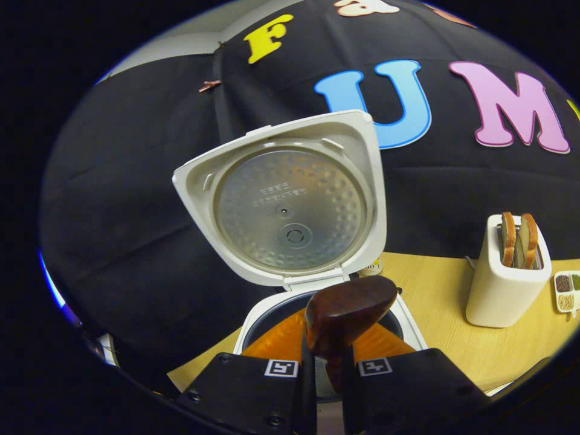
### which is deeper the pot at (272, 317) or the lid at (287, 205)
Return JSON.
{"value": "pot"}

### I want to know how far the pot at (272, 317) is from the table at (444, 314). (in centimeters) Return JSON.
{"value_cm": 33.8}

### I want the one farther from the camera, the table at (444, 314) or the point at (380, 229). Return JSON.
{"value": "table at (444, 314)"}

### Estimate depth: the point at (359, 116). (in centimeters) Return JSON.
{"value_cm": 15.4}

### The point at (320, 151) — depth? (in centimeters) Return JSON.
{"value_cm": 18.1}

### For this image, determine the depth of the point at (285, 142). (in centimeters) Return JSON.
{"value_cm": 17.9}

